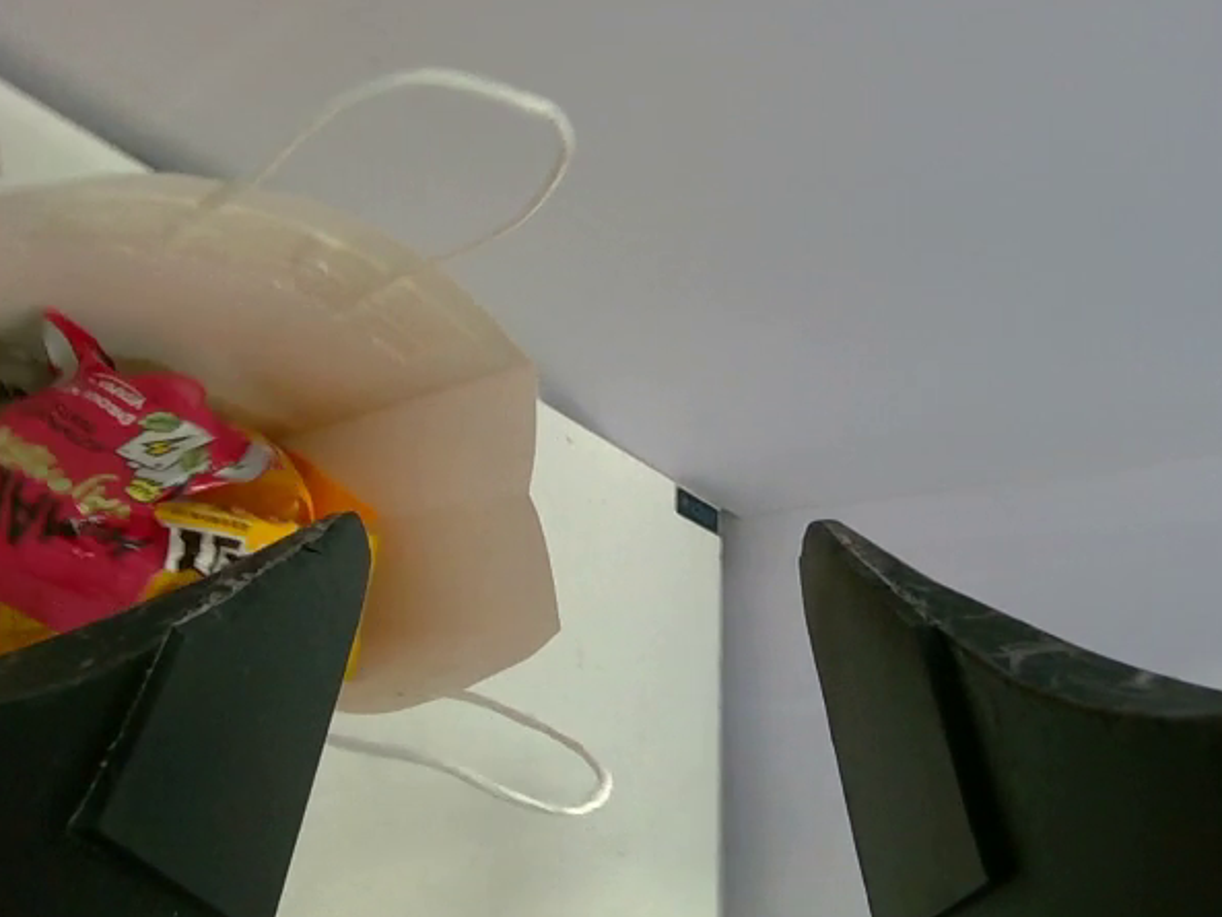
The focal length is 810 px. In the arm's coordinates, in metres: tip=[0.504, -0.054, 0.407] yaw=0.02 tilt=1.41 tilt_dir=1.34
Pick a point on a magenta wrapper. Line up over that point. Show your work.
Magenta wrapper: at (89, 483)
Going straight down, the gripper lands: left of the image
Error right in the image ~ -0.007 m, ignoring height (the point only appears right of the landing spot because of the viewpoint)
Error up in the image ~ 0.044 m
Image right, in the arm's axes = (cos(yaw), sin(yaw)) = (cos(0.02), sin(0.02)) = (1.000, 0.020)
Image up, in the arm's axes = (-sin(yaw), cos(yaw)) = (-0.020, 1.000)
Move = error right * image right + error up * image up = -0.007 * (1.000, 0.020) + 0.044 * (-0.020, 1.000) = (-0.008, 0.044) m
Goal = tip + move = (0.504, -0.054) + (-0.008, 0.044) = (0.496, -0.010) m
Distance to move = sqrt((-0.008)**2 + 0.044**2) = 0.045 m
Lined up before the move (within 0.02 m)? 0.045 >= 0.02, so no
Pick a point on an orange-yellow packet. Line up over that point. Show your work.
Orange-yellow packet: at (299, 497)
Going straight down, the gripper lands: left of the image
Error right in the image ~ 0.071 m
Error up in the image ~ 0.062 m
Image right, in the arm's axes = (cos(yaw), sin(yaw)) = (cos(0.02), sin(0.02)) = (1.000, 0.020)
Image up, in the arm's axes = (-sin(yaw), cos(yaw)) = (-0.020, 1.000)
Move = error right * image right + error up * image up = 0.071 * (1.000, 0.020) + 0.062 * (-0.020, 1.000) = (0.070, 0.063) m
Goal = tip + move = (0.504, -0.054) + (0.070, 0.063) = (0.574, 0.009) m
Distance to move = sqrt(0.070**2 + 0.063**2) = 0.094 m
Lined up before the move (within 0.02 m)? 0.094 >= 0.02, so no
